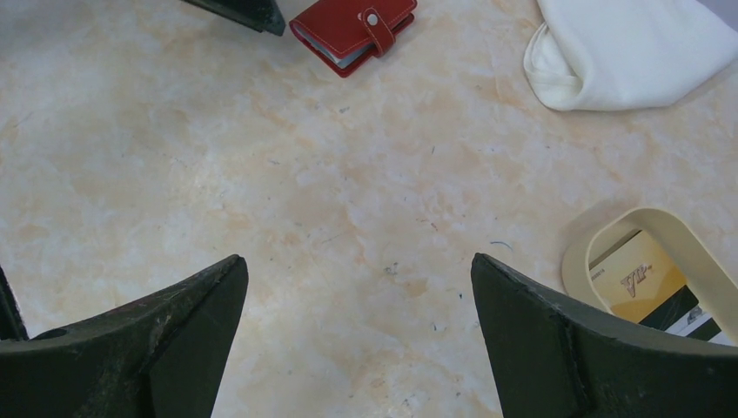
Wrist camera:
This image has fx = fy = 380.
To be level with the card holder at x=346, y=30, the gripper must still advance 26.9 centimeters.
To be in line with the beige tray at x=711, y=285, the fingertips should slide 28.2 centimeters to the right.
Seen from the wrist camera, the card holder at x=346, y=30 is offset from the fingertips by 1.6 centimeters to the left.
Relative to my fingers, the white cloth at x=621, y=54 is on my right.
